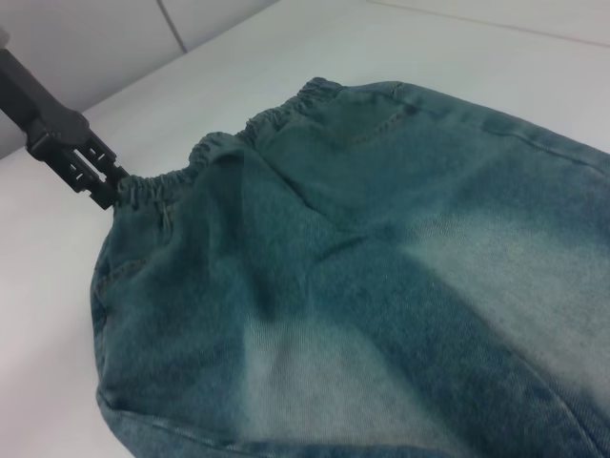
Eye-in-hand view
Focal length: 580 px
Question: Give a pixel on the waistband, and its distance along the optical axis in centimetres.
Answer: column 230, row 143, 44.7 centimetres

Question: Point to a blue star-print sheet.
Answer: not found

